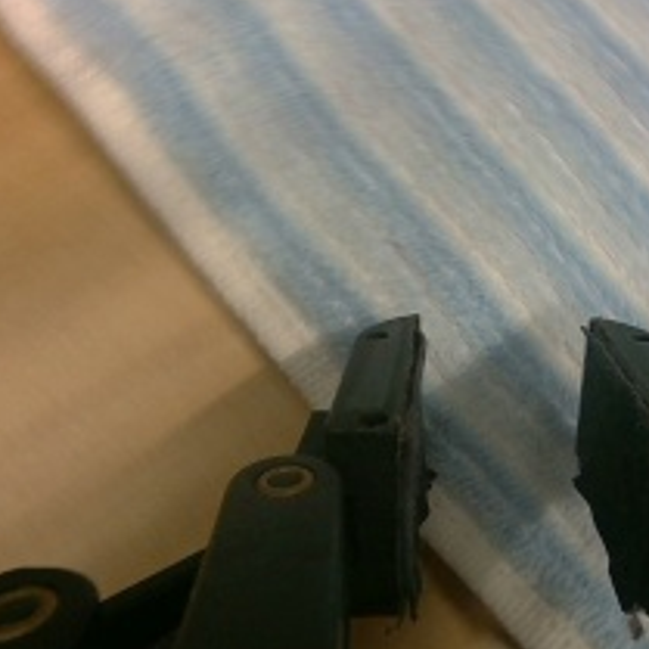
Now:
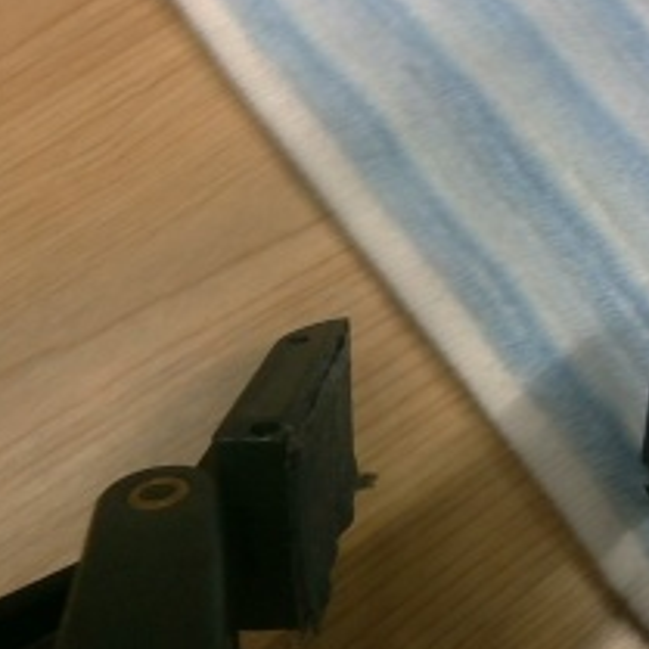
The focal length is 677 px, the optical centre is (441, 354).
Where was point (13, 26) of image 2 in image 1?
out of view
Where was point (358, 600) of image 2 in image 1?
out of view
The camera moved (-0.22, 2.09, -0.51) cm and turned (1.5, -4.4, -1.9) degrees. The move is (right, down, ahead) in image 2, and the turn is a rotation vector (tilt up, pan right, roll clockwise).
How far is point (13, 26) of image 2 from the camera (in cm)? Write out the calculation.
In image 1: out of view, so can't triangulate
Estimated depth ≈ 12.3 cm
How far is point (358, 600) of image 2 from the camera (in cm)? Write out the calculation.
In image 1: out of view, so can't triangulate
Estimated depth ≈ 10.5 cm
